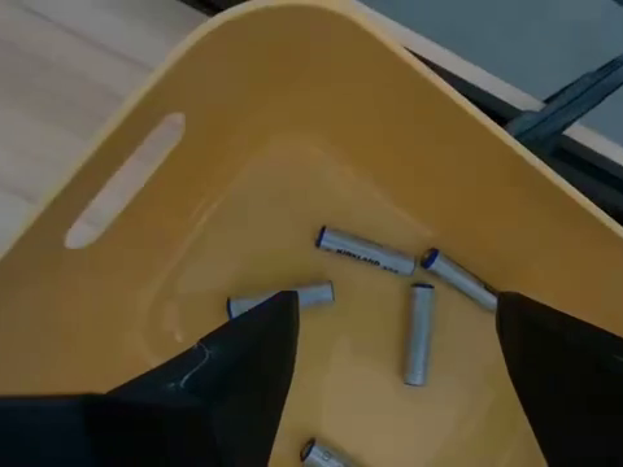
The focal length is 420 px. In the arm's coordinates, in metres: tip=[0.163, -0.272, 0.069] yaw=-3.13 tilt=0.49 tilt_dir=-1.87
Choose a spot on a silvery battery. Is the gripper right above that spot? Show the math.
Silvery battery: pixel (335, 240)
Going straight down, the gripper lands at: (351, 296)
Error right in the image ≈ -0.008 m
Error up in the image ≈ 0.024 m
Image right, in the arm's axes = (cos(yaw), sin(yaw)) = (cos(-3.13), sin(-3.13)) = (-1.000, -0.012)
Image up, in the arm's axes = (-sin(yaw), cos(yaw)) = (0.012, -1.000)
Move = error right * image right + error up * image up = -0.008 * (-1.000, -0.012) + 0.024 * (0.012, -1.000) = (0.008, -0.024) m
Goal = tip + move = (0.163, -0.272) + (0.008, -0.024) = (0.171, -0.296) m
Length of the move = sqrt(0.008^2 + (-0.024)^2) = 0.025 m
Lined up (within 0.02 m)? 0.025 >= 0.02, so no
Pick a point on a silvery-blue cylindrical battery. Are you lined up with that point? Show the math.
Silvery-blue cylindrical battery: pixel (419, 341)
Going straight down, the gripper lands at: (351, 296)
Error right in the image ≈ 0.031 m
Error up in the image ≈ -0.020 m
Image right, in the arm's axes = (cos(yaw), sin(yaw)) = (cos(-3.13), sin(-3.13)) = (-1.000, -0.012)
Image up, in the arm's axes = (-sin(yaw), cos(yaw)) = (0.012, -1.000)
Move = error right * image right + error up * image up = 0.031 * (-1.000, -0.012) + (-0.020) * (0.012, -1.000) = (-0.031, 0.020) m
Goal = tip + move = (0.163, -0.272) + (-0.031, 0.020) = (0.132, -0.252) m
Length of the move = sqrt((-0.031)^2 + 0.020^2) = 0.037 m
Lined up (within 0.02 m)? 0.037 >= 0.02, so no
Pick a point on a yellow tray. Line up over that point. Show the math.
Yellow tray: pixel (332, 140)
Going straight down, the gripper lands at: (351, 296)
Error right in the image ≈ -0.009 m
Error up in the image ≈ 0.067 m
Image right, in the arm's axes = (cos(yaw), sin(yaw)) = (cos(-3.13), sin(-3.13)) = (-1.000, -0.012)
Image up, in the arm's axes = (-sin(yaw), cos(yaw)) = (0.012, -1.000)
Move = error right * image right + error up * image up = -0.009 * (-1.000, -0.012) + 0.067 * (0.012, -1.000) = (0.010, -0.067) m
Goal = tip + move = (0.163, -0.272) + (0.010, -0.067) = (0.173, -0.339) m
Length of the move = sqrt(0.010^2 + (-0.067)^2) = 0.068 m
Lined up to begin with (within 0.02 m)? 0.068 >= 0.02, so no
